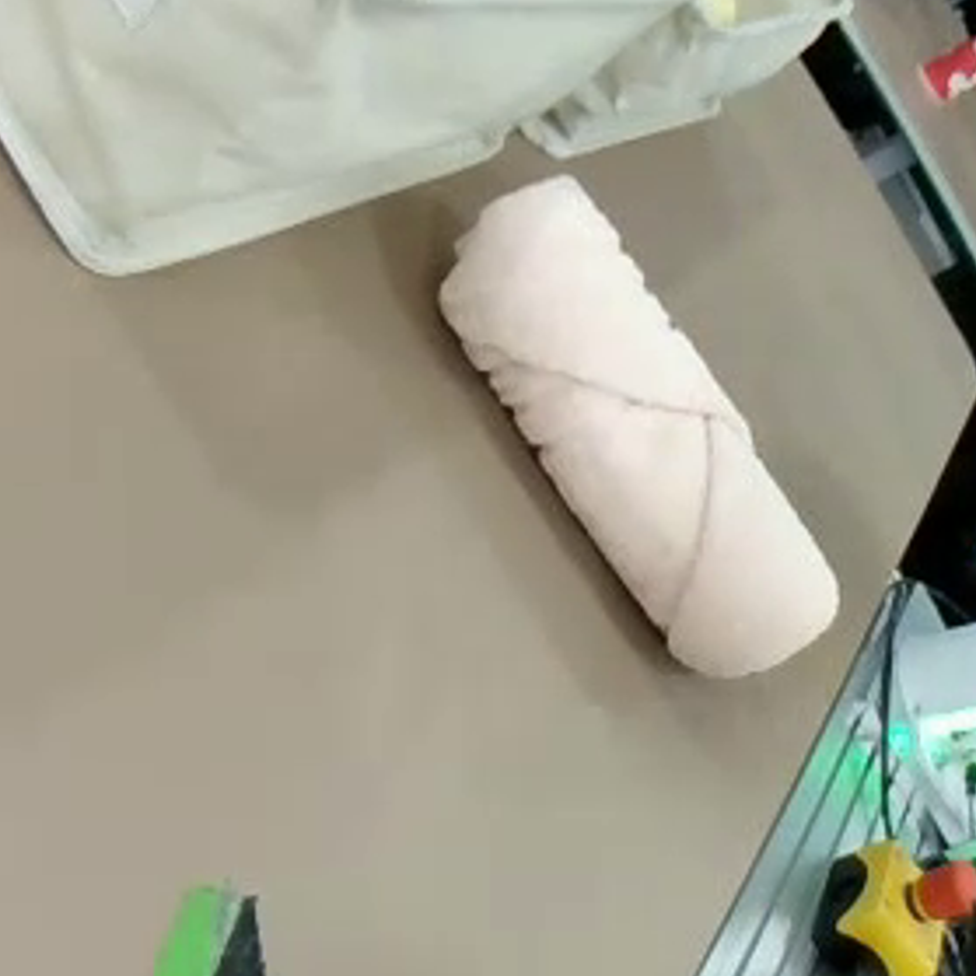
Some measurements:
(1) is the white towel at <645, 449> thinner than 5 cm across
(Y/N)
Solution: N
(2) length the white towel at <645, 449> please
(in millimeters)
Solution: approx. 210 mm
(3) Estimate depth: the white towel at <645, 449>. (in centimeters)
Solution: approx. 48.7 cm
